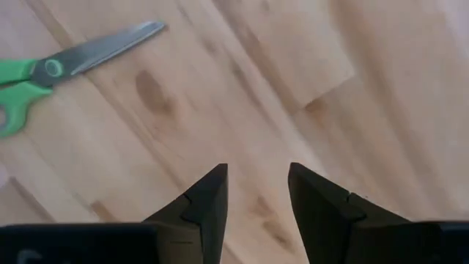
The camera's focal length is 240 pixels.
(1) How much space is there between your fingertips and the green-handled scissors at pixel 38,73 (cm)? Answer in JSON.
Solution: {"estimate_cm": 16.1}
